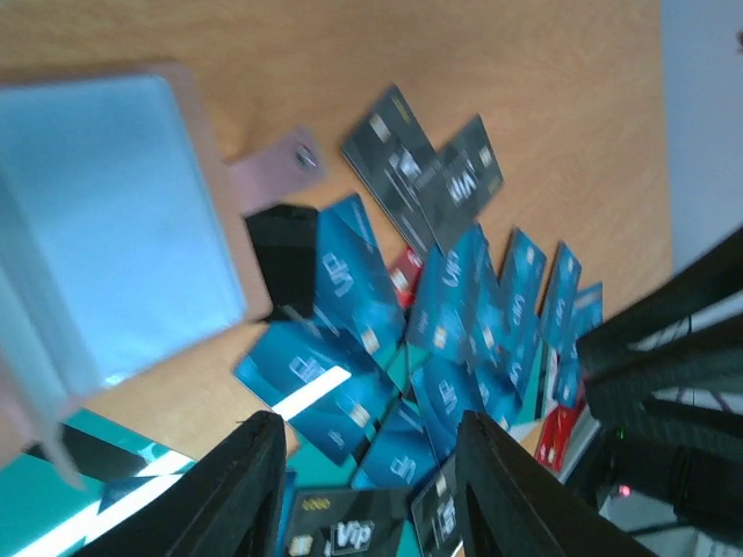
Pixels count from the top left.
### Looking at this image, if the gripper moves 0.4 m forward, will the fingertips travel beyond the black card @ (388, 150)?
Yes

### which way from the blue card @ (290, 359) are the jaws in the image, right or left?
right

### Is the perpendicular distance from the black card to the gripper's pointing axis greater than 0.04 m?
No

